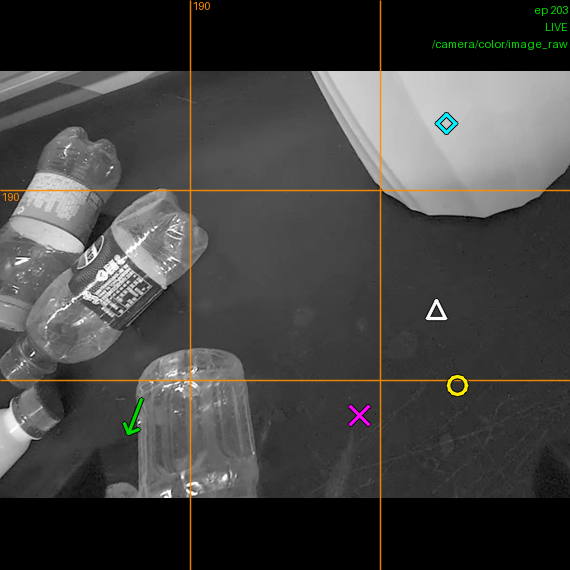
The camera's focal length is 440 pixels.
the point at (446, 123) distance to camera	18.8 centimetres
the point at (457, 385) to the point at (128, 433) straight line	21.3 centimetres
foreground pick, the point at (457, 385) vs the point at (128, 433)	the point at (457, 385)
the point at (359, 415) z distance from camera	27.1 centimetres
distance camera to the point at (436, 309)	27.7 centimetres
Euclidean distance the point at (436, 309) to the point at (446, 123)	12.2 centimetres
